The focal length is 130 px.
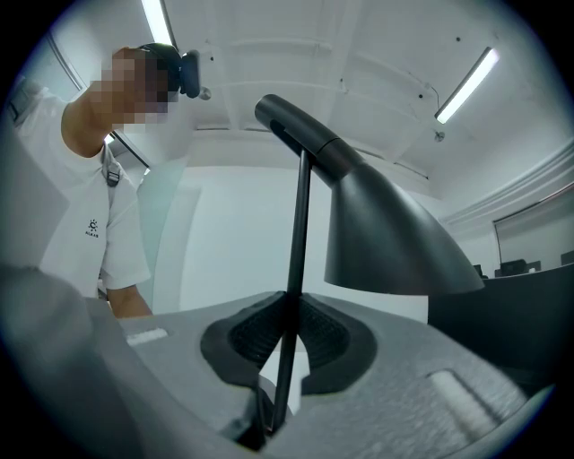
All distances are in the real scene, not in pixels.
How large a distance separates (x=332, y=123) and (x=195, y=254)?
2843mm

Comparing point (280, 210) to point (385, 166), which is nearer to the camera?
point (280, 210)

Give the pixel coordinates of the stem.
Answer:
(299, 234)

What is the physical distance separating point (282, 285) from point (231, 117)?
107.09 inches

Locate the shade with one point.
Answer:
[395,242]

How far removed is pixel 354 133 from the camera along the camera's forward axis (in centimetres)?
202.9

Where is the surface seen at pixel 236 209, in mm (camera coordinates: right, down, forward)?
(-631, -209, 1547)

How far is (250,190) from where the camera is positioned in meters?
1.63

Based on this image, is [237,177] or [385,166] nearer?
[237,177]

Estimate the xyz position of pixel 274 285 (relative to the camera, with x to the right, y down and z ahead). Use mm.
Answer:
(-149, 611, 1339)

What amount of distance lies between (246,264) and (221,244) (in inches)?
14.74

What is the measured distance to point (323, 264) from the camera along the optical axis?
1.42m

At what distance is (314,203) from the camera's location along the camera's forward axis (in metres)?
1.62

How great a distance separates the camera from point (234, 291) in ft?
4.25

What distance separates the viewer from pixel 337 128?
202.6 cm

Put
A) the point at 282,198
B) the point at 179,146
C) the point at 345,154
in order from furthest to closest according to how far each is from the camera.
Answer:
the point at 179,146 → the point at 282,198 → the point at 345,154

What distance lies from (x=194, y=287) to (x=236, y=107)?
8.991 feet

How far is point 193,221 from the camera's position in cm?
147.1

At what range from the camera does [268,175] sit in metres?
1.71
